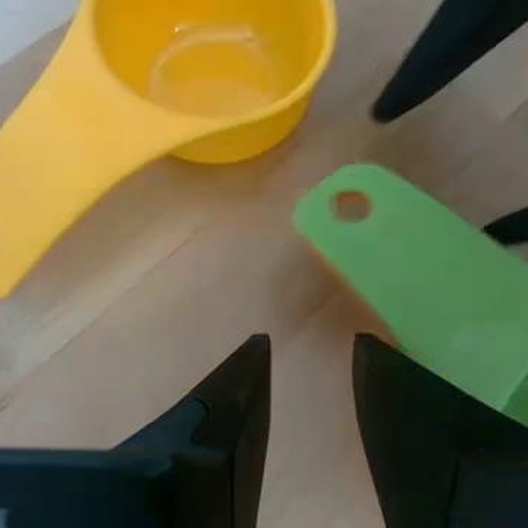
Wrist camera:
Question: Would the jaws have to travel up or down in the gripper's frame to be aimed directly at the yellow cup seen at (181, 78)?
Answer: Up.

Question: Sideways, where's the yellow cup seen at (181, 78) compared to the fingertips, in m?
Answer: 0.041 m to the left.

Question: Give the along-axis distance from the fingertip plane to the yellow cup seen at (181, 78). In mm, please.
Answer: Roughly 86 mm.

